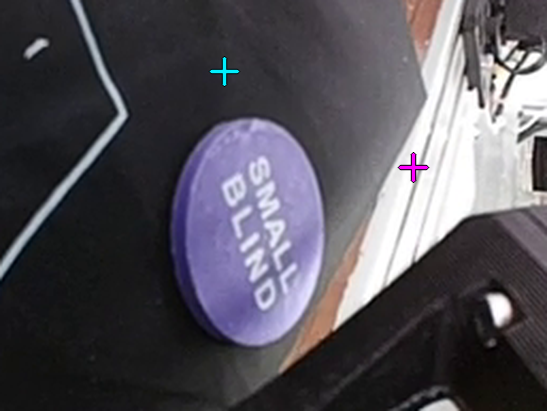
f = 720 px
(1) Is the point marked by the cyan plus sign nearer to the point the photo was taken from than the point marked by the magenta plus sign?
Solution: Yep
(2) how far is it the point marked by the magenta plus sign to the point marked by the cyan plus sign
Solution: 0.194 meters
